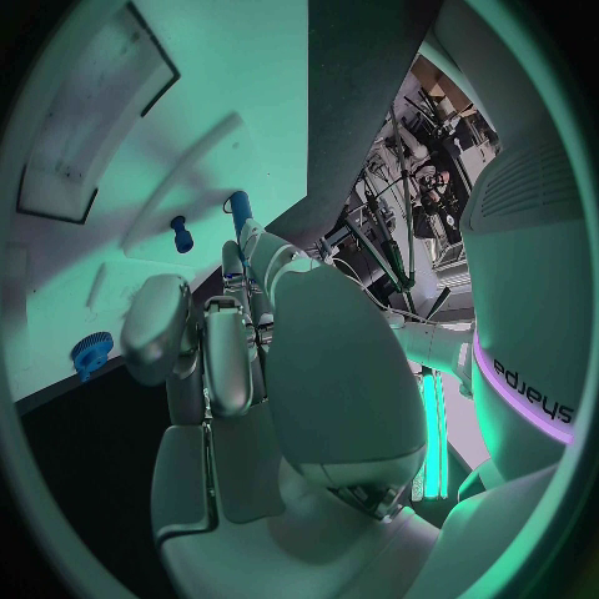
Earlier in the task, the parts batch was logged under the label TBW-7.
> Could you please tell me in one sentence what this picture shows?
A fisheye view from a robot's wrist shows its mechanical hand beside a pale work surface with several blue parts on it.
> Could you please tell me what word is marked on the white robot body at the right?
It is marked with the word "sherpa".
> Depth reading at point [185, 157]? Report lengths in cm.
7.2 centimeters from the camera.
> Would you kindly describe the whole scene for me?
A robotic hand with smooth, pale casings fills the middle of a round fisheye view, next to a light surface holding blue parts. White robot body sections appear on the right, and a cluttered area with equipment is visible in the background. Greenish light tints much of the scene.
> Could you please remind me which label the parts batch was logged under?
TBW-7
